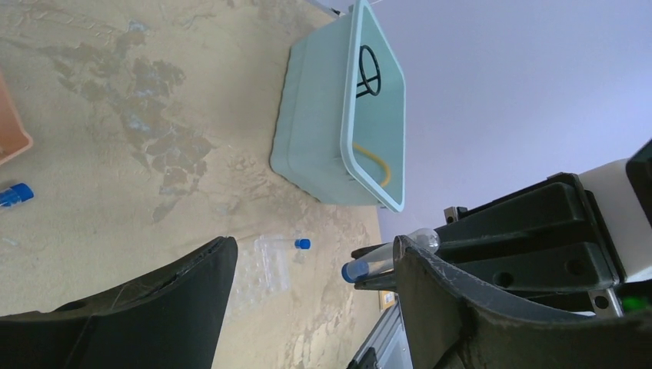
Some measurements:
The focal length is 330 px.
Report the depth value at the teal bin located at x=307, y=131. No need to be exact. Don't use digits.
four hundred fifty-three millimetres
Is the teal bin positioned to the left or right of the gripper in this frame?
left
